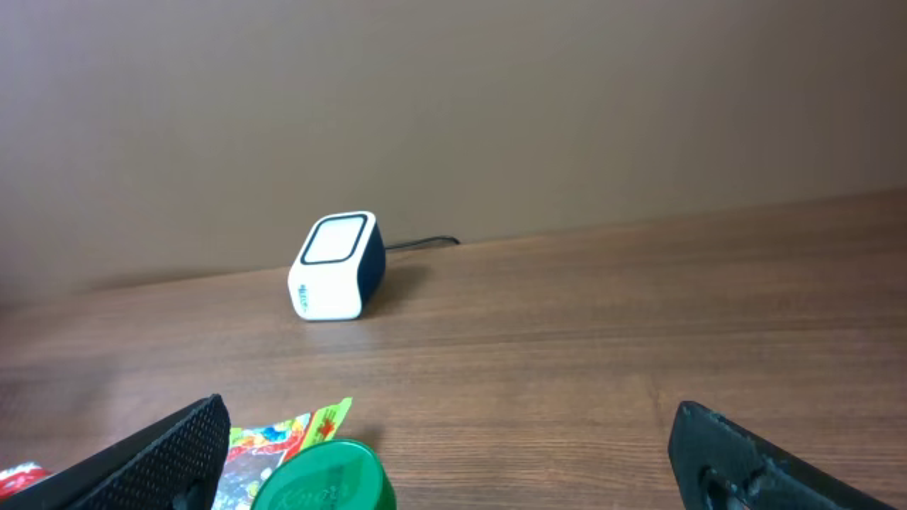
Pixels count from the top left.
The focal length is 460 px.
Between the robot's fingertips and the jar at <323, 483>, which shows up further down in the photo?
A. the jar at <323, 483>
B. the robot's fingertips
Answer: A. the jar at <323, 483>
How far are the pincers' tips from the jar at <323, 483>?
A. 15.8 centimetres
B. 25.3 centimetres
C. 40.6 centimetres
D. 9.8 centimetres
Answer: A. 15.8 centimetres
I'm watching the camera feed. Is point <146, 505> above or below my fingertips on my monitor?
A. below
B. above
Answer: A. below
